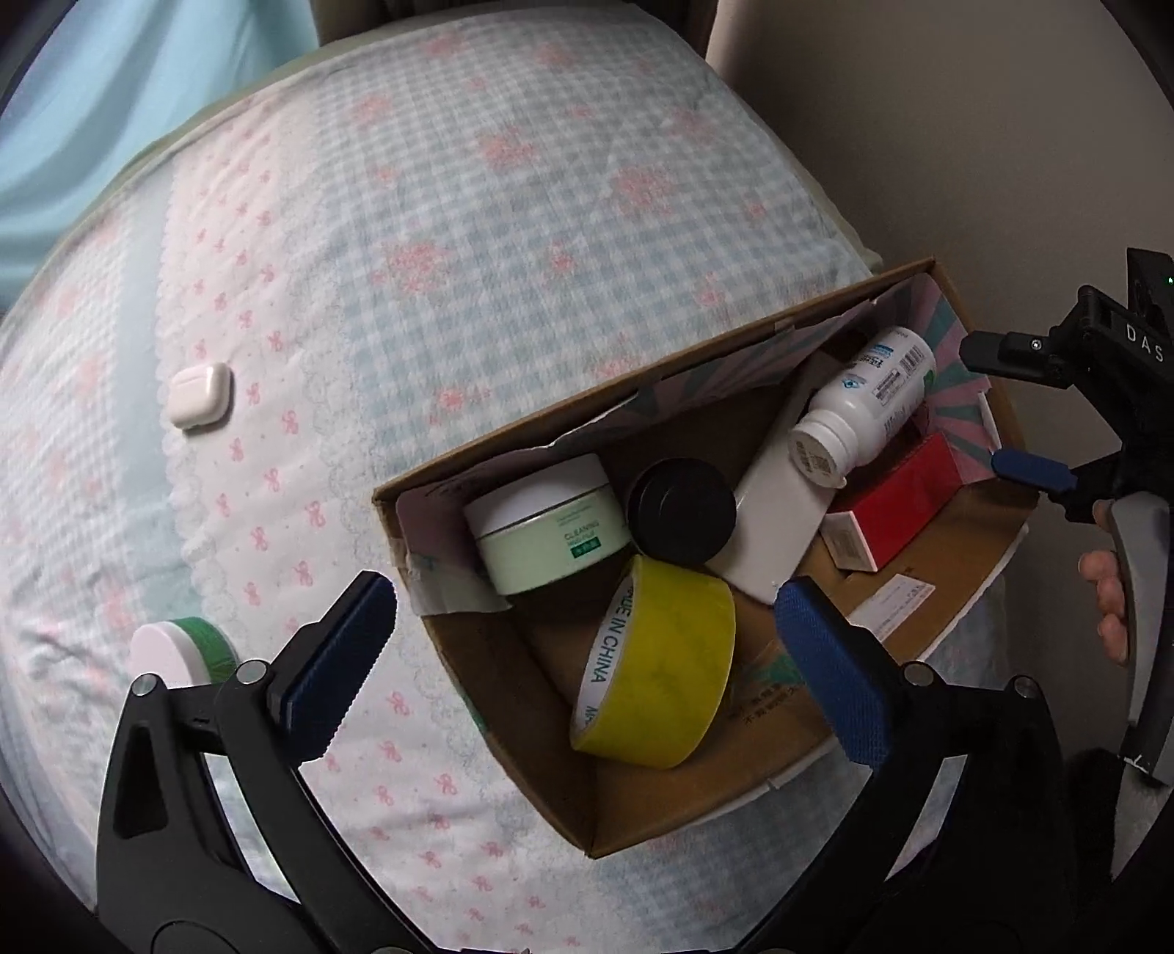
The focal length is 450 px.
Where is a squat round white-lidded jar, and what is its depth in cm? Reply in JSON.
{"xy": [556, 521], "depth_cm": 17.9}
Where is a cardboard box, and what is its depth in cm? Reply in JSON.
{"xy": [870, 521], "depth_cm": 22.0}
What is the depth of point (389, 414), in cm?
24.7
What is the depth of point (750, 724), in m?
0.172
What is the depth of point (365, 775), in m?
0.205
